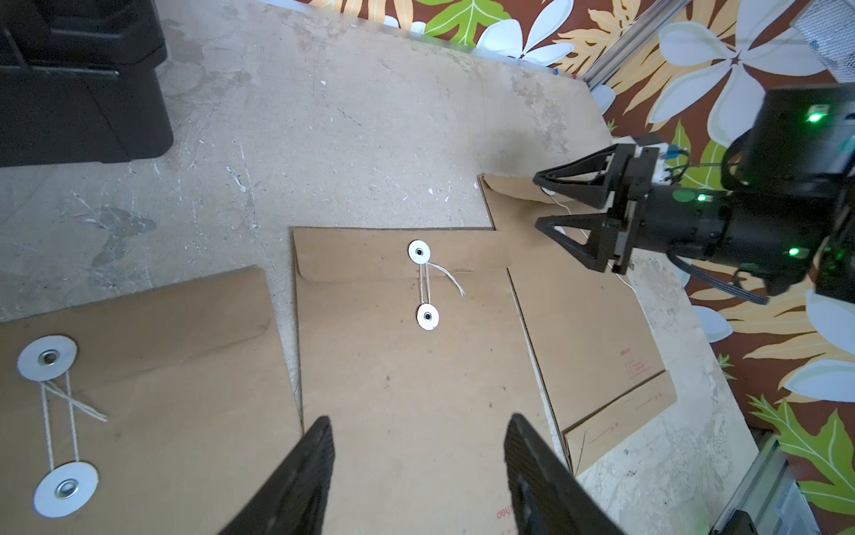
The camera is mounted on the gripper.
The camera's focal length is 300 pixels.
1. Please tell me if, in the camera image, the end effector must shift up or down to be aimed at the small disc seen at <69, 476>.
Down
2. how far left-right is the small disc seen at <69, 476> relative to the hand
Left 19.9 centimeters
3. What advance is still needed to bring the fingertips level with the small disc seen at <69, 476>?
3.7 centimeters
